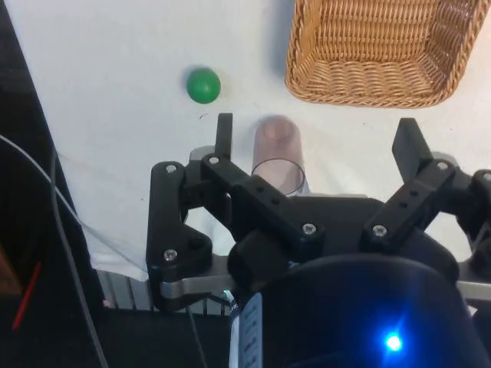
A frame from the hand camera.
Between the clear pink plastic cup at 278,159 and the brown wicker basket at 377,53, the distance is 17.4 cm.
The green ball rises 4.0 cm from the tabletop.
